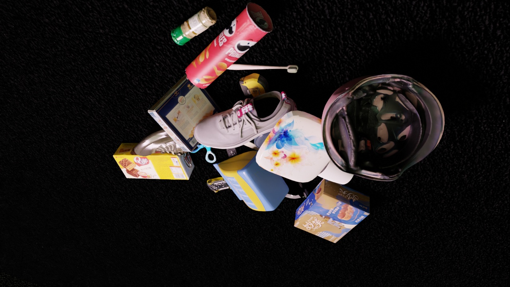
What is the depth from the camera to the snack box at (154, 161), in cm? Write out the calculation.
Opposite edges: (115, 160), (192, 162)
True size across the line of sight ≈ 24.8 cm
Size in the image = √((192 − 115)² + (162 − 160)²) = 77 px
Focal length ≈ 370 px
Distance = focal length × true size ÷ size in the image = 370 × 24.8 ÷ 77 = 119.2 cm
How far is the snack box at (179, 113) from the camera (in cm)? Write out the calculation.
Opposite edges: (155, 103), (196, 146)
True size across the line of sight ≈ 15.2 cm
Size in the image = √((196 − 155)² + (146 − 103)²) = 59 px
Distance = focal length × true size ÷ size in the image = 370 × 15.2 ÷ 59 = 95.3 cm
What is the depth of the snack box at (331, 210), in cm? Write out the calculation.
Opposite edges: (306, 198), (362, 220)
True size across the line of sight ≈ 18.8 cm
Size in the image = √((362 − 306)² + (220 − 198)²) = 60 px
Distance = focal length × true size ÷ size in the image = 370 × 18.8 ÷ 60 = 115.9 cm
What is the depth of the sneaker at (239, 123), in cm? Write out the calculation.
Opposite edges: (200, 143), (289, 97)
True size across the line of sight ≈ 23.9 cm
Size in the image = √((289 − 200)² + (143 − 97)²) = 100 px
Distance = focal length × true size ÷ size in the image = 370 × 23.9 ÷ 100 = 88.4 cm
